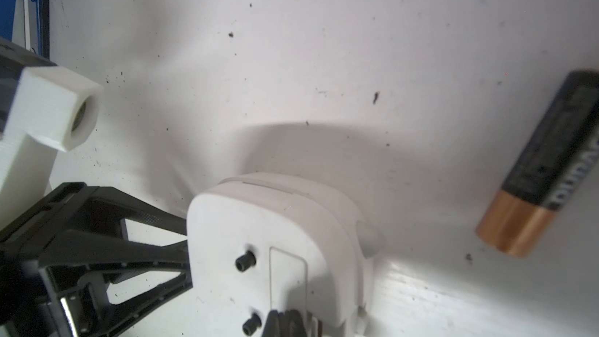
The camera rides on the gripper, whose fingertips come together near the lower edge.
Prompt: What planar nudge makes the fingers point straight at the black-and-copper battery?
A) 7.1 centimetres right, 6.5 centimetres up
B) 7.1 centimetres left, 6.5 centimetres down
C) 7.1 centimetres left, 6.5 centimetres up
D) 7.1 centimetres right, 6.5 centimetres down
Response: A

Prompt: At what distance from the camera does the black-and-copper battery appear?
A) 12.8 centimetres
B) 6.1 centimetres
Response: B

